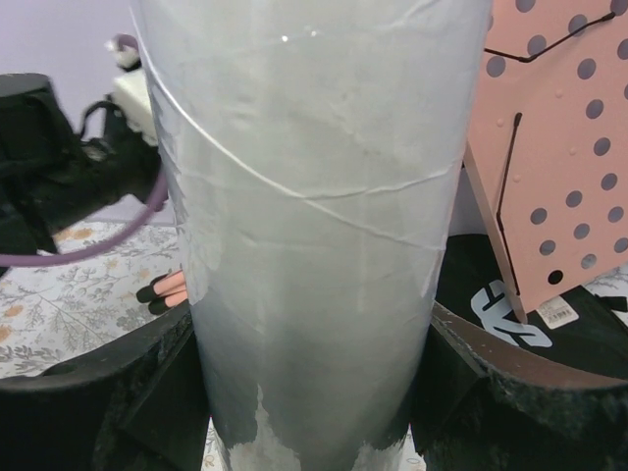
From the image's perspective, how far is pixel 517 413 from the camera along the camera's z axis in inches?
2.37

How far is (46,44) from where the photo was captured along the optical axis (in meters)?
0.546

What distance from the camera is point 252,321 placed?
0.275 ft

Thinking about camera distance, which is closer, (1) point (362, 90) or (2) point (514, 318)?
(1) point (362, 90)

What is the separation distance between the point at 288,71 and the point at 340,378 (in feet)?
0.202

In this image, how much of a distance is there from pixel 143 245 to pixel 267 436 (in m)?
0.603

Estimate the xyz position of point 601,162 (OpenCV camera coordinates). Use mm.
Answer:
(314, -80, 461)

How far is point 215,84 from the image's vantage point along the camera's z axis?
0.065m

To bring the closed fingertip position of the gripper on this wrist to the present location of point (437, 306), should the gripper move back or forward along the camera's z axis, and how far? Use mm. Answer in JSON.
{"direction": "back", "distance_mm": 32}

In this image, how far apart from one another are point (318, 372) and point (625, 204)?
533 millimetres

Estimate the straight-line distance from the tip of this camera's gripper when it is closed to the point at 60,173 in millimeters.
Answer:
277

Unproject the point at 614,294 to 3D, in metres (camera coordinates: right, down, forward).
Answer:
(0.387, 0.076, 0.543)

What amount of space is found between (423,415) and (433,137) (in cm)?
7.4

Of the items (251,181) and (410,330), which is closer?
(251,181)

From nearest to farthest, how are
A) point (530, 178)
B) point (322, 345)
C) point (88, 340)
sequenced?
1. point (322, 345)
2. point (530, 178)
3. point (88, 340)

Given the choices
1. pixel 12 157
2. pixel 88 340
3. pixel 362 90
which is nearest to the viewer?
pixel 362 90

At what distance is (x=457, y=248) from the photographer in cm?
58.8

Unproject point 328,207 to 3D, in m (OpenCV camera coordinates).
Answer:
(0.002, -0.005, 0.071)

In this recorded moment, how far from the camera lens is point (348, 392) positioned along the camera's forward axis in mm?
92

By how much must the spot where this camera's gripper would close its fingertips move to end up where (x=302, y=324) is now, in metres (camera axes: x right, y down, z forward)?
(0.000, -0.003, -0.067)

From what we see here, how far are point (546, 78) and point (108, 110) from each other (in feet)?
1.363

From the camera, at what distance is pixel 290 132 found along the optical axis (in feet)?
0.215

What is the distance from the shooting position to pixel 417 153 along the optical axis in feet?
0.235

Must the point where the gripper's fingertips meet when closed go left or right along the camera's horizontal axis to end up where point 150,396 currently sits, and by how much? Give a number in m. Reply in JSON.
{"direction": "left", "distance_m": 0.030}

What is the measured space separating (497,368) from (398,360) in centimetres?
2.5

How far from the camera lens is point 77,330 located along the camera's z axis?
0.520 meters

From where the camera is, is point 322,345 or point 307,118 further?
point 322,345
